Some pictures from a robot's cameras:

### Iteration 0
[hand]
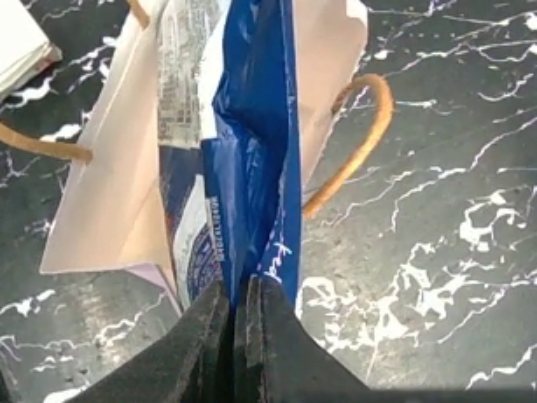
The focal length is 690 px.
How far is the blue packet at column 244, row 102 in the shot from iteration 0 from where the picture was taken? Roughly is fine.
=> 13 centimeters

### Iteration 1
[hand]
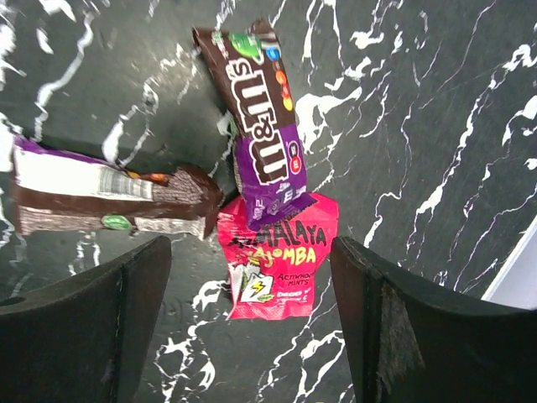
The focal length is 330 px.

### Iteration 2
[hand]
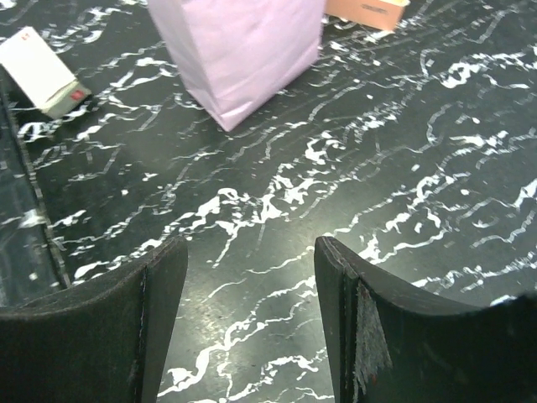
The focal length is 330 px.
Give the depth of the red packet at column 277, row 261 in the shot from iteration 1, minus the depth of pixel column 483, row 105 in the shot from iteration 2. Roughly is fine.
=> -16 centimeters
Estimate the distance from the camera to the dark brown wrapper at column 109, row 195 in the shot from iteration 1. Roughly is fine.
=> 18 centimeters
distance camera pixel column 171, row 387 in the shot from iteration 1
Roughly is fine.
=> 27 centimeters
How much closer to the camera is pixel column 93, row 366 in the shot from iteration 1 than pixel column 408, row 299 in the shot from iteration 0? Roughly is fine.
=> 38 centimeters
